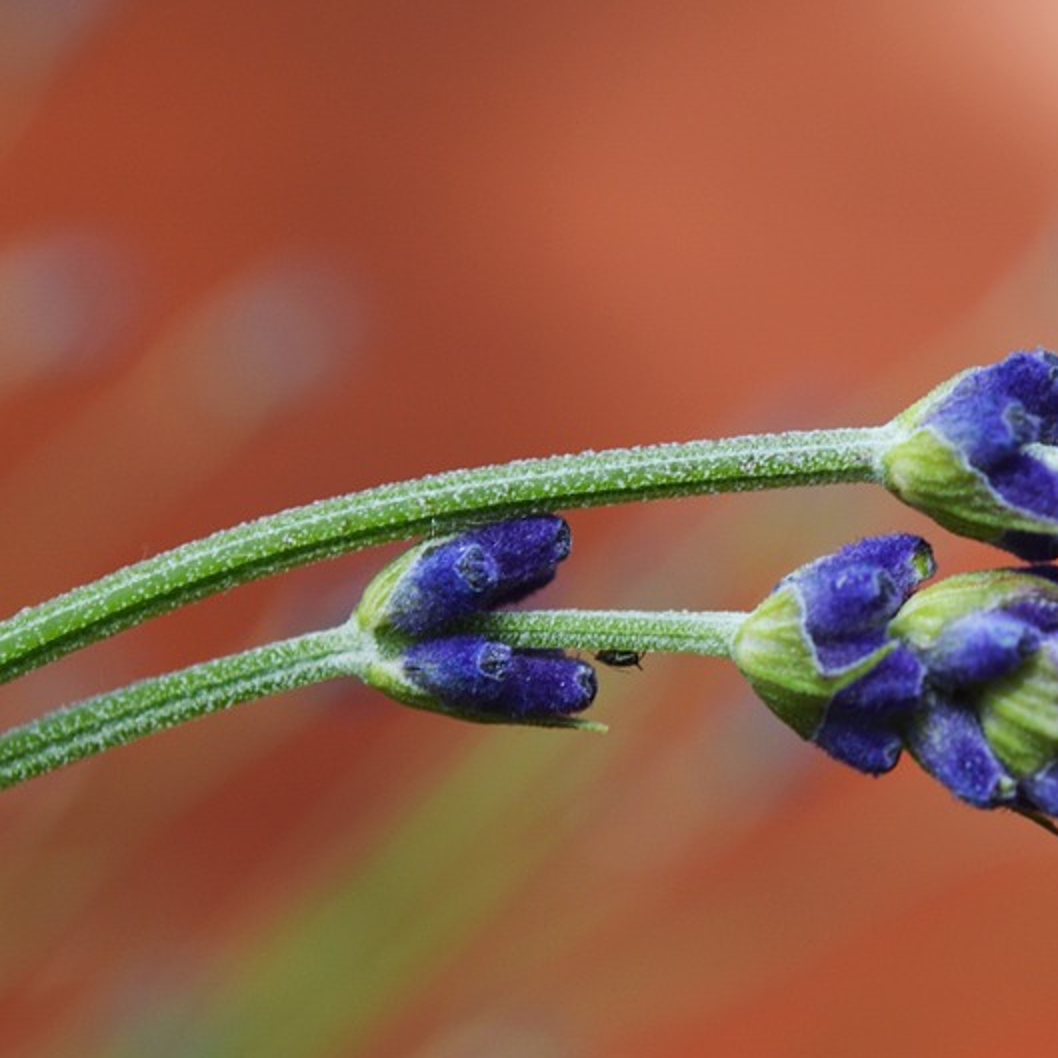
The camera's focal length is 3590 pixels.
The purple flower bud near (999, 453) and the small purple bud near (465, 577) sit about one inch from each other.
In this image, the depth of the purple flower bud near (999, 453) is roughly six inches.
